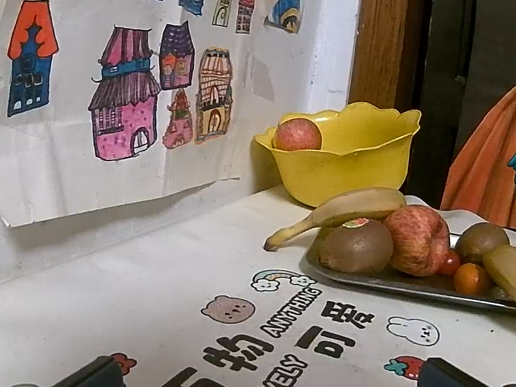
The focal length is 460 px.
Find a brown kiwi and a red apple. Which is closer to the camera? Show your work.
Brown kiwi: pixel (360, 246), depth ≈ 37.0 cm
Red apple: pixel (298, 133), depth ≈ 58.9 cm
Depths: 37.0 < 58.9
Answer: brown kiwi
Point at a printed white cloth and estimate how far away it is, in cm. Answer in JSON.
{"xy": [264, 375], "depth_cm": 25.1}
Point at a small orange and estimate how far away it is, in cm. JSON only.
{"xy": [471, 279], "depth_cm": 36.9}
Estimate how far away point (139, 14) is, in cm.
34.1
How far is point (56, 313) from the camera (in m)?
0.27
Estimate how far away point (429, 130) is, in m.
0.93
